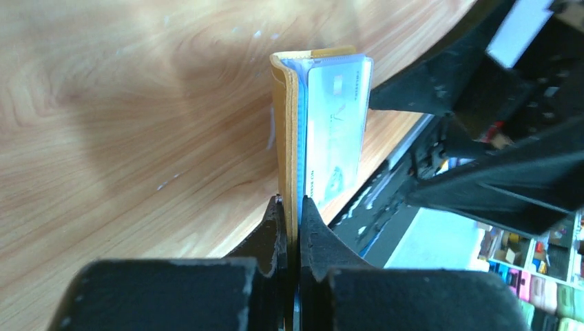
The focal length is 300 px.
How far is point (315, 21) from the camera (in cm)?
21.6
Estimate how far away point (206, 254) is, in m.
0.178
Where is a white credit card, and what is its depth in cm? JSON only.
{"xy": [339, 81], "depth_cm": 16.8}
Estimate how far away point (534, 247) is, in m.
3.819
